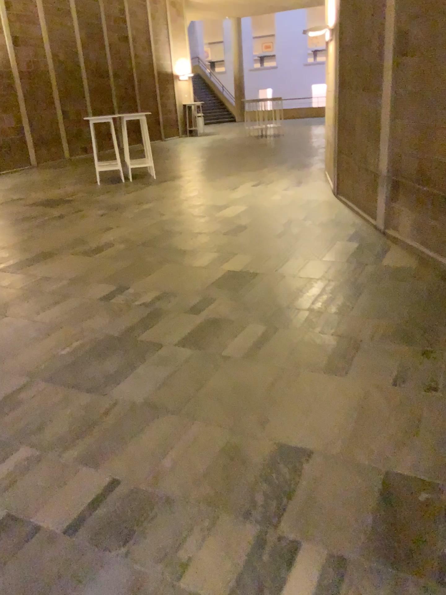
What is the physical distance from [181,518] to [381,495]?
29.2 inches

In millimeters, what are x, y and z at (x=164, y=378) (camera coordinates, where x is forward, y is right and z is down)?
(2691, -312, 481)

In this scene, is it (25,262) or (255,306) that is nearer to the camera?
(255,306)

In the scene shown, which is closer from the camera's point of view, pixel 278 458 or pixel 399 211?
pixel 278 458

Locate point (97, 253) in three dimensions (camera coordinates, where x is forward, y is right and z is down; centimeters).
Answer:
(493, -125, -38)

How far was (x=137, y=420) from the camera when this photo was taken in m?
2.35

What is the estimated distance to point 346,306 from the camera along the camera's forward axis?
3432 mm

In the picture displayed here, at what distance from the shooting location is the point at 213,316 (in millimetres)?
3418

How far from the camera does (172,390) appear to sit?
2.58 metres

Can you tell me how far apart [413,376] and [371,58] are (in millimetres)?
3643

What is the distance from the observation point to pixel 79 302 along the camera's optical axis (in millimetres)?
3814

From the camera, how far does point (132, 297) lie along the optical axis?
12.6ft

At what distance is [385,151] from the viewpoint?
4672 millimetres

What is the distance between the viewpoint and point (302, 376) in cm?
264

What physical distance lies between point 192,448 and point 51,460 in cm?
61

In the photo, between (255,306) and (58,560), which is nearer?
(58,560)

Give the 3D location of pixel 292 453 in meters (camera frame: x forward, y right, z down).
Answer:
(2.07, 0.30, 0.68)

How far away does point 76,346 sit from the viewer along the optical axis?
3121 millimetres

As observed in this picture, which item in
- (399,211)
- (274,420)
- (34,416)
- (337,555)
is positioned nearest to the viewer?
(337,555)

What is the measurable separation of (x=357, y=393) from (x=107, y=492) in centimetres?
128

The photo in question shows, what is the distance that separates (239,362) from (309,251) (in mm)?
2050

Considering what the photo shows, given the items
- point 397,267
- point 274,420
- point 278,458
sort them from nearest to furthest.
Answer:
1. point 278,458
2. point 274,420
3. point 397,267

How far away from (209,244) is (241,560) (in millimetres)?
3612
